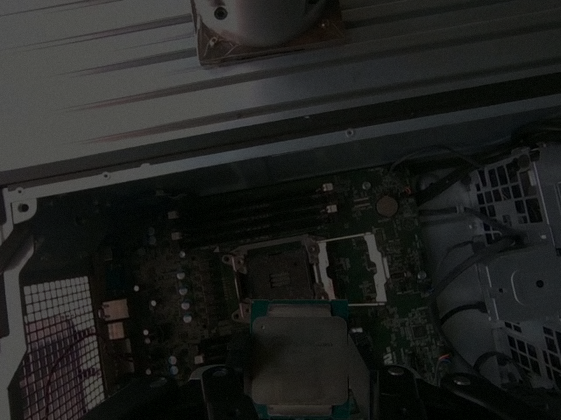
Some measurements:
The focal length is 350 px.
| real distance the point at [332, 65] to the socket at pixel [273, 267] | 223 millimeters |
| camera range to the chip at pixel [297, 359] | 157 millimeters |
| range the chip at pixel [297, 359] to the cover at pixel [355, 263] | 189 millimeters |
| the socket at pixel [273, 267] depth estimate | 332 millimeters |
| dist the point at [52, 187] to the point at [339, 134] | 163 millimeters |
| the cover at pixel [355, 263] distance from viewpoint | 334 millimeters |
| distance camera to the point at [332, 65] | 371 millimeters |
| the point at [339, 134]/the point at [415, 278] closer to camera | The point at [339, 134] |
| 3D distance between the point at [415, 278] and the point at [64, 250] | 299 millimeters |
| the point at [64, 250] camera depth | 250 millimeters |
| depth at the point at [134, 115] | 372 millimeters |
